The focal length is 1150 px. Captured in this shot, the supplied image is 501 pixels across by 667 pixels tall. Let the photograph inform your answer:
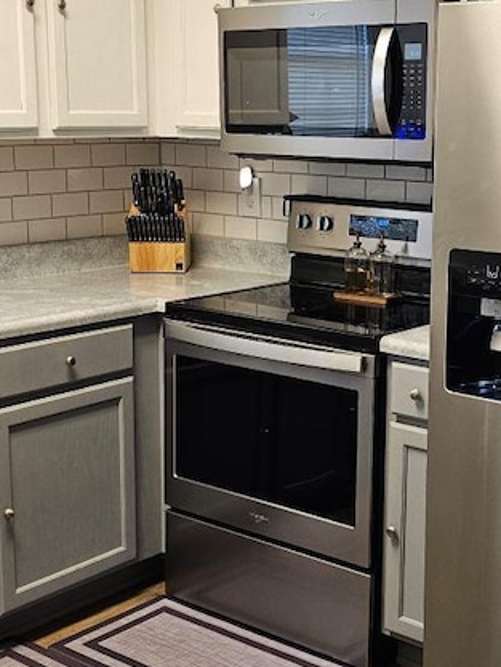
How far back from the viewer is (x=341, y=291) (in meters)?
3.48

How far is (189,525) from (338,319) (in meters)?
0.82

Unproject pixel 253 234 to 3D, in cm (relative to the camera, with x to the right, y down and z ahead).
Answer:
(1, -34, 396)

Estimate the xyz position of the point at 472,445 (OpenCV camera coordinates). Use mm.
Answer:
(490, 247, 2509)

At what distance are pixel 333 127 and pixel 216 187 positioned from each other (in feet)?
3.20

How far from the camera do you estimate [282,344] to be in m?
3.07

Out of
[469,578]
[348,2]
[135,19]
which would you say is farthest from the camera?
[135,19]

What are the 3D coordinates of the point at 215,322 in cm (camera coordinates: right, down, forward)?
(-10, -3, 326)

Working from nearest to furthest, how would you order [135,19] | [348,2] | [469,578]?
1. [469,578]
2. [348,2]
3. [135,19]

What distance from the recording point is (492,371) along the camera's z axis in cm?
251

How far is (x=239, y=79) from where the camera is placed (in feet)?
11.1

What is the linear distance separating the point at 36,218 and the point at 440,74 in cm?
180

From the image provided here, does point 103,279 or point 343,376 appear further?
point 103,279

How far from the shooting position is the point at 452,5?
240cm

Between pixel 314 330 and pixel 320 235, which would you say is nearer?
pixel 314 330

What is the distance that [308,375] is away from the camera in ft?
10.00

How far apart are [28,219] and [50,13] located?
703 millimetres

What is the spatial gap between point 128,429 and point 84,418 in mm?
171

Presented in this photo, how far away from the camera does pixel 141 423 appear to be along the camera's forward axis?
3.47 meters

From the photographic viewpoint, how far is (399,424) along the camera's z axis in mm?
2877

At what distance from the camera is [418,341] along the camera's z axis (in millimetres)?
2825

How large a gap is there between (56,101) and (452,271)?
1.52 m
